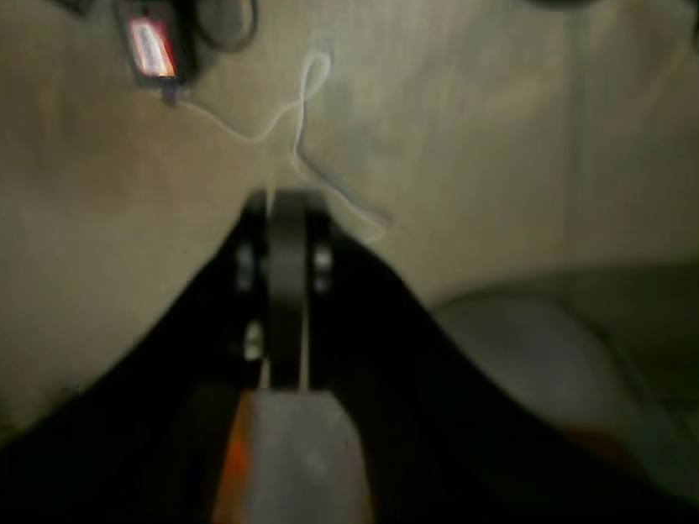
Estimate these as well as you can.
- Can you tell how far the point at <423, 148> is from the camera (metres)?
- Its depth is about 0.252 metres.
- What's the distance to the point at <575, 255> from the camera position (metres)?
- 0.296 metres.
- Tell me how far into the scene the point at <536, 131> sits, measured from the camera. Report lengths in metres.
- It's about 0.247 metres away.
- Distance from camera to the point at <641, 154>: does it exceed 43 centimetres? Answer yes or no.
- No.
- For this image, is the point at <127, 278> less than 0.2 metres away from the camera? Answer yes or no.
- No.
